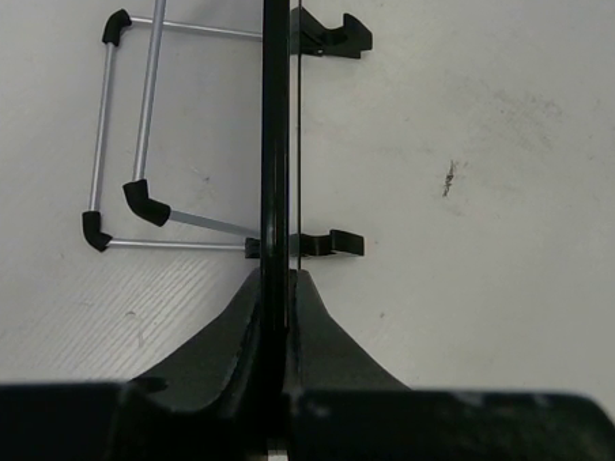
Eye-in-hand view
Distance of point (x=528, y=180) from the lens, in inches? A rough figure will do. Format: JSON
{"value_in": 15}
Could you estimate how far point (x=517, y=22) is from the camera, in inches? A rough figure will do. Format: JSON
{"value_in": 16}
Check whether the distance from the camera to the whiteboard located at (x=442, y=80) is below 30 inches. Format: JSON
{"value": true}
Checking: how far is the whiteboard located at (x=442, y=80) from point (x=593, y=389), in inches? A rough figure will do. Format: JSON
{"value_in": 10}
Could you estimate how far point (x=414, y=327) is from the camera, in inches? A rough figure will do. Format: JSON
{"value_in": 14}
Point (x=347, y=135) and point (x=56, y=435): which is further from the camera? Format: JSON
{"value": "point (x=347, y=135)"}
I want to know how far point (x=593, y=389) is from the camera. Use inches. A rough figure will do. Format: JSON
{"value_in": 15}
How far is point (x=466, y=174) from me, looking through this camera, in inches? A rough figure will do. Format: JSON
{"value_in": 15}
